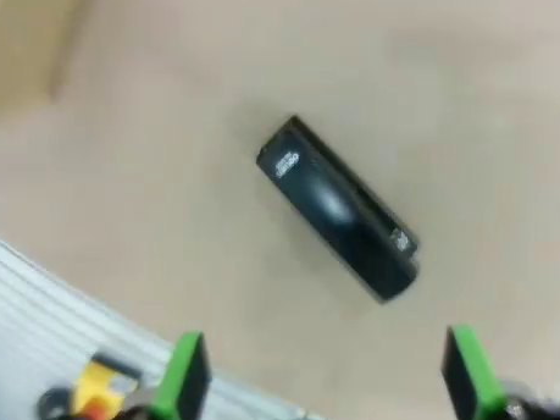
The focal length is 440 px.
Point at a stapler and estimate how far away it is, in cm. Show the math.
Pixel: (338, 209)
Opposite edges: (274, 133), (411, 284)
Apparent span = √((411 − 274)² + (284 − 133)²) = 204 px
Real span ≈ 11.5 cm
Depth = focal length × real span / apparent span = 440 × 11.5 / 204 = 24.8 cm
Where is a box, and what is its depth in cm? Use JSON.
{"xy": [3, 20], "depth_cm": 17.7}
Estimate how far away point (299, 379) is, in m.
0.344
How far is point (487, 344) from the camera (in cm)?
32.5
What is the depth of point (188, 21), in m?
0.247
